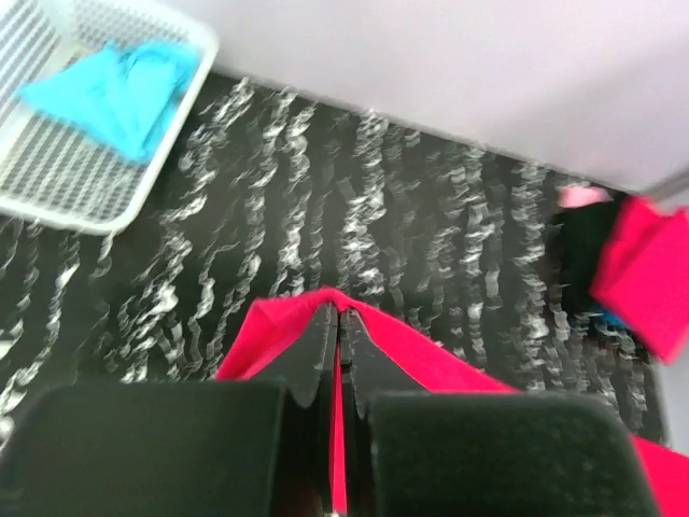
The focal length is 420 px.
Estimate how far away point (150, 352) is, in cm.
53.8
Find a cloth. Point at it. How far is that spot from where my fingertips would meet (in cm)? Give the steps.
Where the fingertips would meet: at (340, 317), depth ≈ 14.9 cm
Cloth: at (642, 279), depth ≈ 69.6 cm
Forward = object depth - fingertip depth = 69.6 - 14.9 = 54.7 cm
Right of the fingertips ≈ 49.8 cm
Down from the fingertips ≈ 0.9 cm
Distance = √(forward² + right² + down²) = √(54.7² + 49.8² + 0.9²) = 74.0 cm
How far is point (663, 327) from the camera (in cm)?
73.1
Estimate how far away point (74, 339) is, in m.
0.518
